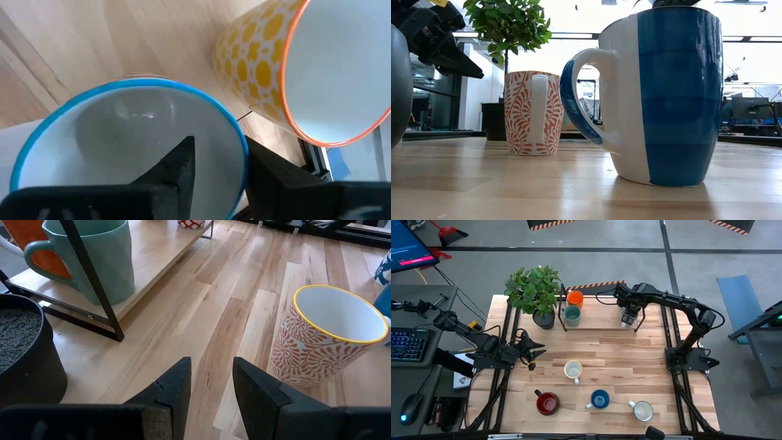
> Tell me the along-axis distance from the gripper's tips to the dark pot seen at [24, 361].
0.047 m
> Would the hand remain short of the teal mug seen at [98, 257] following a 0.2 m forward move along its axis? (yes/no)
no
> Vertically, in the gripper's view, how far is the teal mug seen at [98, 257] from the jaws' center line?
0.059 m up
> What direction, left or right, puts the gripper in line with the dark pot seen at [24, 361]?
left
